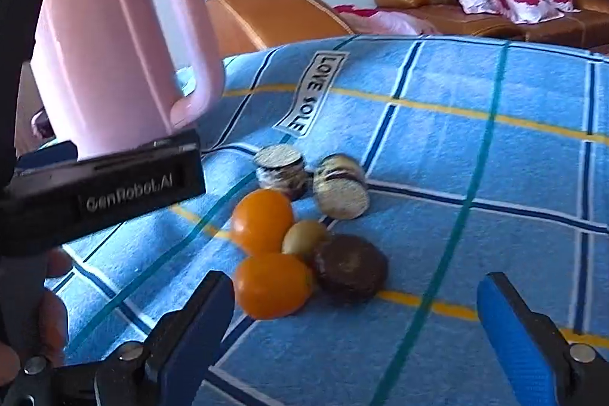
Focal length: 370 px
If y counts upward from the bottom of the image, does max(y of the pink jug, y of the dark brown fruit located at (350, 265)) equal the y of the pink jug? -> Yes.
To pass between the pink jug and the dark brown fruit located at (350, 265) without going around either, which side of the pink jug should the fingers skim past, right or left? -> Right.
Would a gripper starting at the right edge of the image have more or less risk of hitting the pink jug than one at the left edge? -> Less.
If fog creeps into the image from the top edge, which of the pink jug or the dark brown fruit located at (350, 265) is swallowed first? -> The pink jug.
